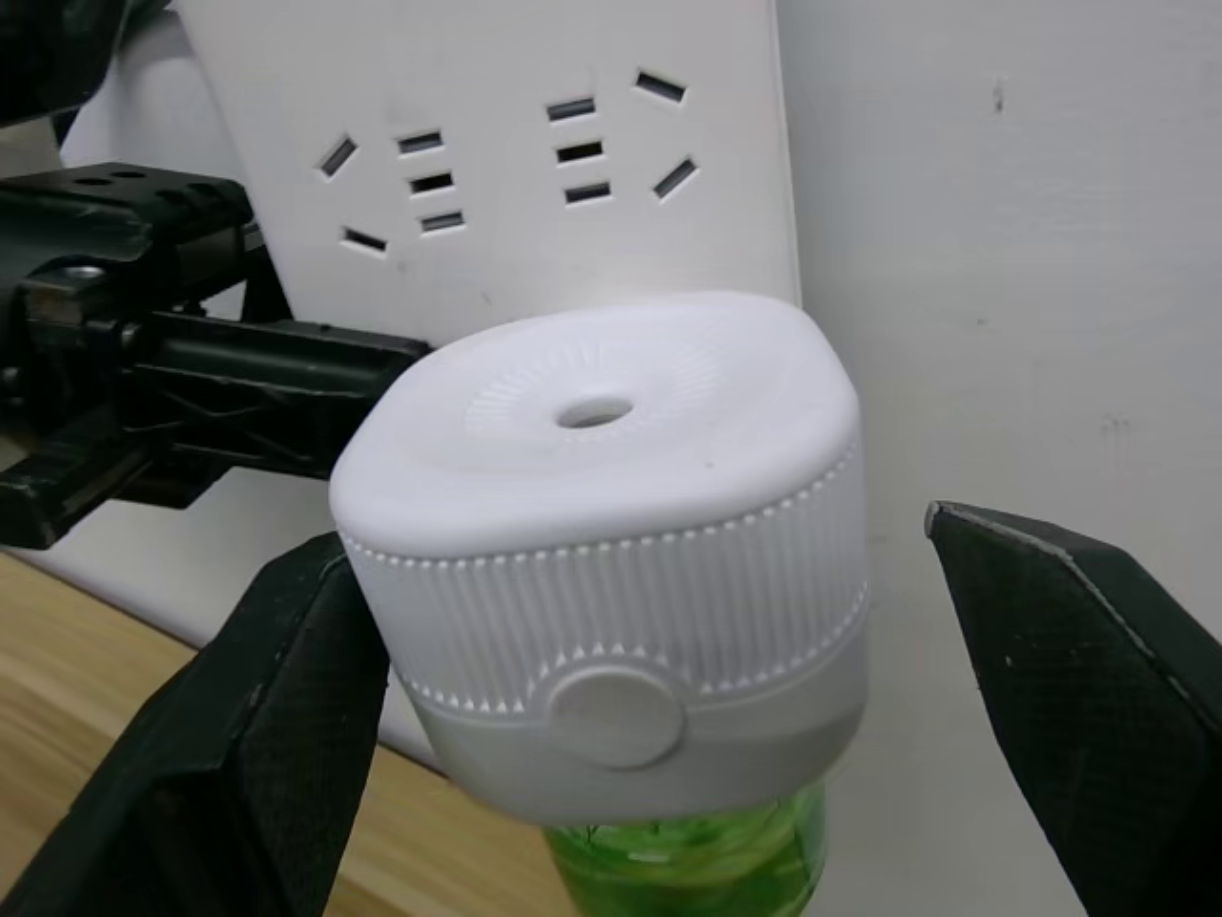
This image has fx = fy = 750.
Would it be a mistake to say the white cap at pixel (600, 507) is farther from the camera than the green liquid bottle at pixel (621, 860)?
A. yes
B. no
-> A
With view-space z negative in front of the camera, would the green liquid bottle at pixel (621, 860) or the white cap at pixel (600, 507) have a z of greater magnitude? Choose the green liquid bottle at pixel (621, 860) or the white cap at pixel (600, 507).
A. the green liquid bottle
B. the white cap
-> A
